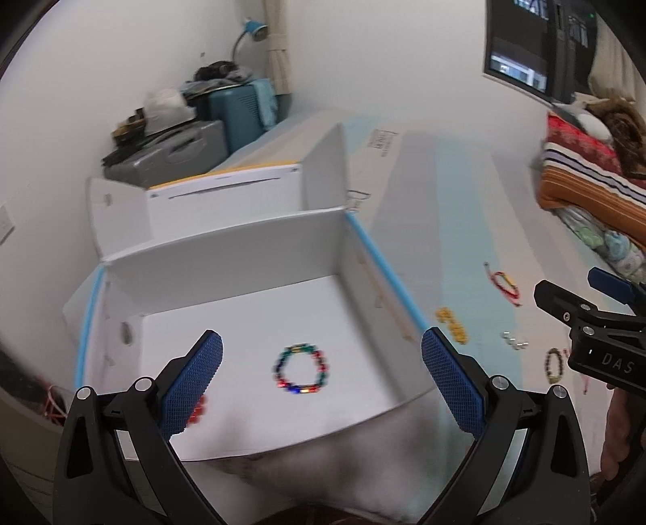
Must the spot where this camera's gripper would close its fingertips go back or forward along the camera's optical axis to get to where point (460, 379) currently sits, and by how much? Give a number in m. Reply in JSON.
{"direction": "back", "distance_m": 0.060}

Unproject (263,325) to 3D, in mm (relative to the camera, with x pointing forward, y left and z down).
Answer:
(323, 77, 81)

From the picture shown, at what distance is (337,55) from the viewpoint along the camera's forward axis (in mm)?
894

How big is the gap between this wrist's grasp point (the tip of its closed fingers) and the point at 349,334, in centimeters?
19.9

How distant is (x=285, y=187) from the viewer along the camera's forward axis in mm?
507

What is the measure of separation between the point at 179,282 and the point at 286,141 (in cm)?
75.0

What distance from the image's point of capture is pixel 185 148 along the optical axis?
0.679 meters

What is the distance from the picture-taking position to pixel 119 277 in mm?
252

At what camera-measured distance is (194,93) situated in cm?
70.3

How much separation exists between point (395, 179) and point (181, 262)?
626mm

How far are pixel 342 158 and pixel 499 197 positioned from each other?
702 millimetres

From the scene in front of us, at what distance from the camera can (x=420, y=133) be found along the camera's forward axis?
99.5cm

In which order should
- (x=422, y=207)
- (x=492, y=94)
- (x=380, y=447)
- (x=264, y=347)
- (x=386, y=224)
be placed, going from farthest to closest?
(x=492, y=94) → (x=422, y=207) → (x=386, y=224) → (x=264, y=347) → (x=380, y=447)

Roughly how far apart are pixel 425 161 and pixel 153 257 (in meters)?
0.897

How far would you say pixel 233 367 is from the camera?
27.8 centimetres

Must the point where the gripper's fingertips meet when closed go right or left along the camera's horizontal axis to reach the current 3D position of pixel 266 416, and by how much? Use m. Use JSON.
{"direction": "left", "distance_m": 0.060}

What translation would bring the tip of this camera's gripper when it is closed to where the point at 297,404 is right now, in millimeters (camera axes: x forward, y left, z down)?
(119, 26, 121)

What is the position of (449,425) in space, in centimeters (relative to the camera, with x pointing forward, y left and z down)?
(22.4, -15.5, 19.2)

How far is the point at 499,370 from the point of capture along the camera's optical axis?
26.4 centimetres

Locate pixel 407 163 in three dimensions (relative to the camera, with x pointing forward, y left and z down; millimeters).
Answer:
(788, -305, -359)

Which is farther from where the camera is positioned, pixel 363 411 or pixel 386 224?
pixel 386 224

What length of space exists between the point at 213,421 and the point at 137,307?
20.5 centimetres

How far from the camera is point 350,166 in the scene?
0.743 meters

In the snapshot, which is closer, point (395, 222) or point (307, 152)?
point (395, 222)

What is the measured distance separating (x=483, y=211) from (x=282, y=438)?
0.724 m

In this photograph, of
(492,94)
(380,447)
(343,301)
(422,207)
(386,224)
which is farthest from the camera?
(492,94)

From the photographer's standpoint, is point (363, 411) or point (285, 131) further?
point (285, 131)
